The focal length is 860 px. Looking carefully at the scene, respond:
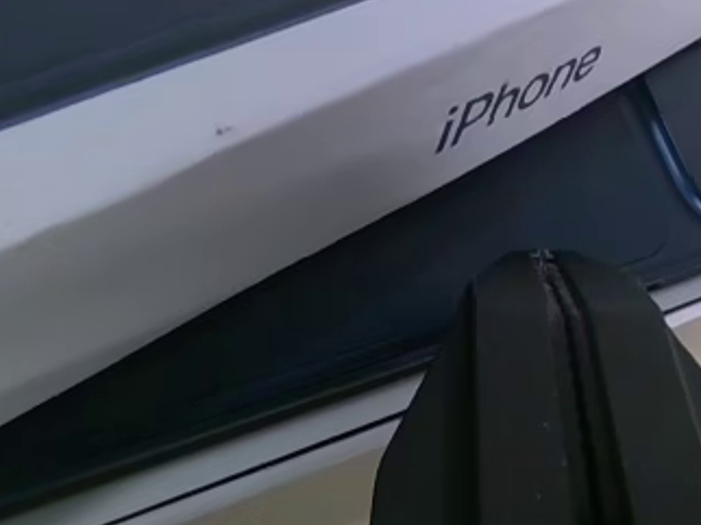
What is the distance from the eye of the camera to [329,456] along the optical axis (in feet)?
0.332

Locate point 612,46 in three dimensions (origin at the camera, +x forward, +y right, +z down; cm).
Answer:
(10.8, 3.4, -2.8)

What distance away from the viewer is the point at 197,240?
82mm

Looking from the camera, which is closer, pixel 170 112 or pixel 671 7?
pixel 170 112

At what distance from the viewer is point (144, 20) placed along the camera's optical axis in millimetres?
78

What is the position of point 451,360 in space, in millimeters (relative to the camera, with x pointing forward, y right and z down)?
(75, 9, 8)

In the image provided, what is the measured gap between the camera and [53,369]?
8.6 centimetres

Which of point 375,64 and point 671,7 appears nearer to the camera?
point 375,64

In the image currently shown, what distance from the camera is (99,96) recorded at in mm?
74

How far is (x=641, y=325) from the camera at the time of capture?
7.5 cm

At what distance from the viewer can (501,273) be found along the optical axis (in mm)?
86

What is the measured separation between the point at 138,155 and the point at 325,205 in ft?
0.082

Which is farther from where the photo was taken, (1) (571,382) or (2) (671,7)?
(2) (671,7)

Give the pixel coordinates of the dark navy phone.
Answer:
(432, 266)

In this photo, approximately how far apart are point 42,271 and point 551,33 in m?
0.058

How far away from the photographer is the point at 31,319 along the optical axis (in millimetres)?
77

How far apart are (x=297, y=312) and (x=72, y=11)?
0.041 meters
